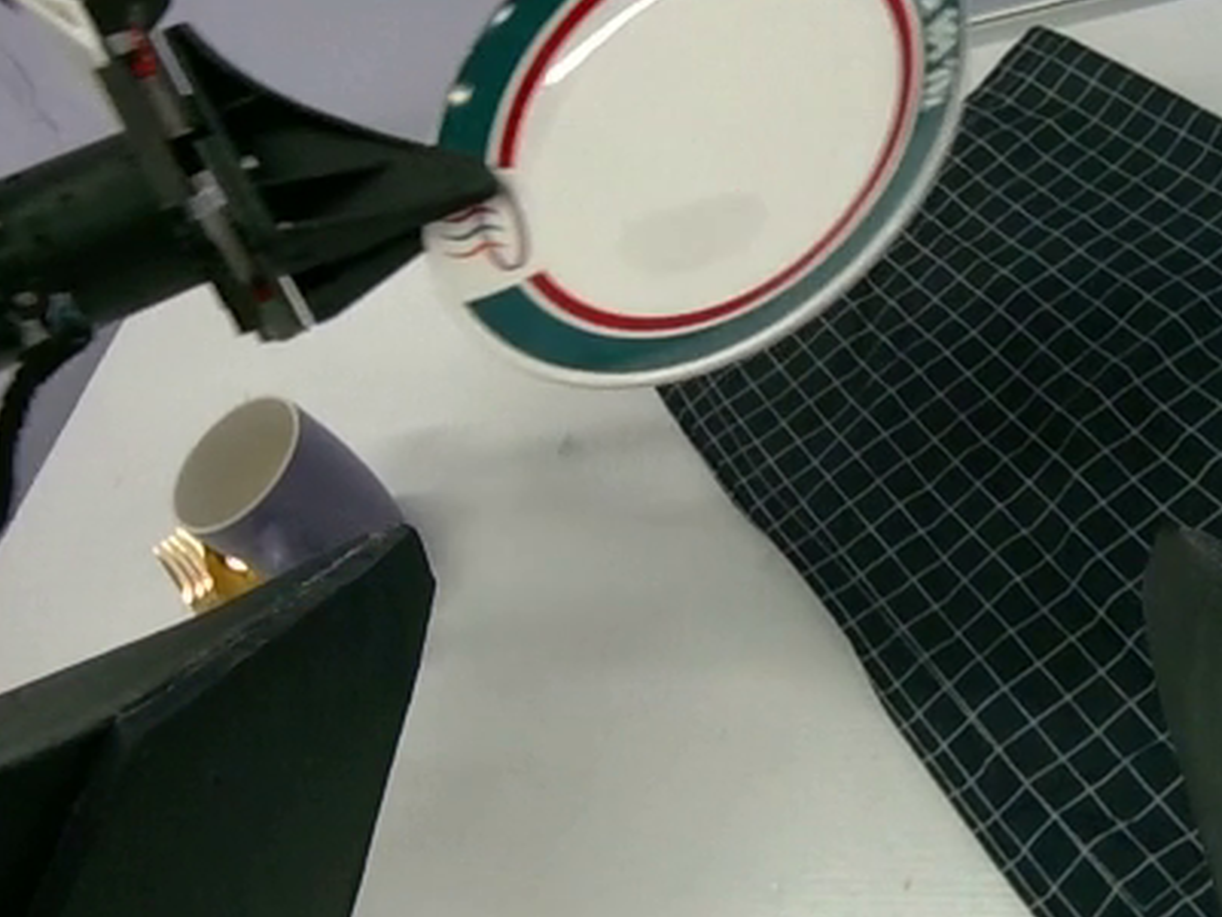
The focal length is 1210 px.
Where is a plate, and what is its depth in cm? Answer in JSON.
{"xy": [711, 99], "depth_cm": 40.2}
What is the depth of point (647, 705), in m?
0.54
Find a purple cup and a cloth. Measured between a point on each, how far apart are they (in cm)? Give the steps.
Purple cup: pixel (272, 485), depth ~ 57.5 cm
Cloth: pixel (1132, 327), depth ~ 53.8 cm
Gap across the image ~ 40.8 cm
Depth gap = 57.5 - 53.8 = 3.7 cm
Straight-line distance = sqrt(gap across the image**2 + depth gap**2) = sqrt(40.8**2 + 3.7**2) = 41.0 cm
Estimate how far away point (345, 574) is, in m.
0.12
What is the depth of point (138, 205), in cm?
38.3
